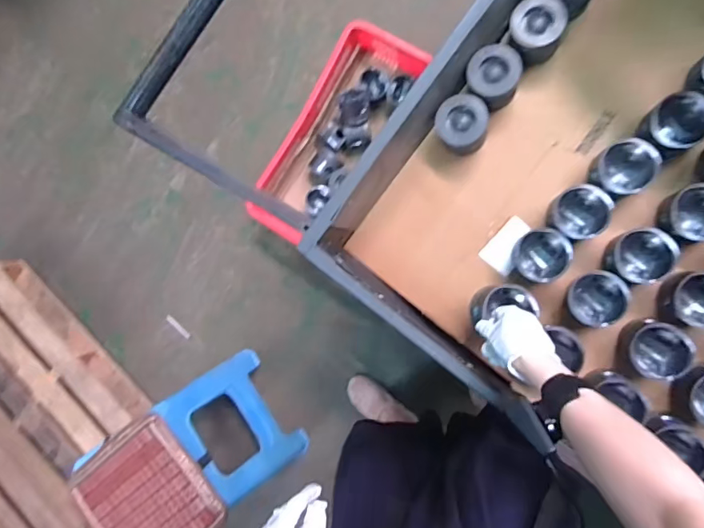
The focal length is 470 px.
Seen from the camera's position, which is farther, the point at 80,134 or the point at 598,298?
the point at 80,134

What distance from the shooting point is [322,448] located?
1366 millimetres

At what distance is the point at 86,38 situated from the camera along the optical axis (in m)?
1.50

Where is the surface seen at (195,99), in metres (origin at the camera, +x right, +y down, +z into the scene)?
(-0.497, -0.529, 1.523)

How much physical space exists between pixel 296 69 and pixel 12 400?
1.35 meters

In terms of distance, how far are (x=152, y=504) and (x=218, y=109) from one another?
3.647ft

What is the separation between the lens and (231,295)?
1519 mm

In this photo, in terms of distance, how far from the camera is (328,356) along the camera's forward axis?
4.725 ft

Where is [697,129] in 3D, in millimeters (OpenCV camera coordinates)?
(526, -205, 689)

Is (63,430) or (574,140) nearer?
(574,140)

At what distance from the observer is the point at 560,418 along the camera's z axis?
50.0cm

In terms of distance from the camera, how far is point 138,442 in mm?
1050

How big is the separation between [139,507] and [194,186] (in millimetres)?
928

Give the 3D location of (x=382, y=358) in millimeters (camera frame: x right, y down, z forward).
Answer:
(93, 269, 1368)

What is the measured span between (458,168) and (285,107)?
0.80 metres

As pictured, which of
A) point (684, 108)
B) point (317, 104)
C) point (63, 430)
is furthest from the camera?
point (63, 430)

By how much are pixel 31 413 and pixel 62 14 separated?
4.058 ft

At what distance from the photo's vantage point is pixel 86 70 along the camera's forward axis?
1.54m

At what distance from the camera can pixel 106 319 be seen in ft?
5.13

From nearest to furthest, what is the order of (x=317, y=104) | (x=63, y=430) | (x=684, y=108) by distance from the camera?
(x=684, y=108) → (x=317, y=104) → (x=63, y=430)

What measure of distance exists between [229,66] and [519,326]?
1.28 metres

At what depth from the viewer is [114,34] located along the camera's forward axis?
152.5 cm

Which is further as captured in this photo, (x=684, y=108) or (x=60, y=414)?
(x=60, y=414)
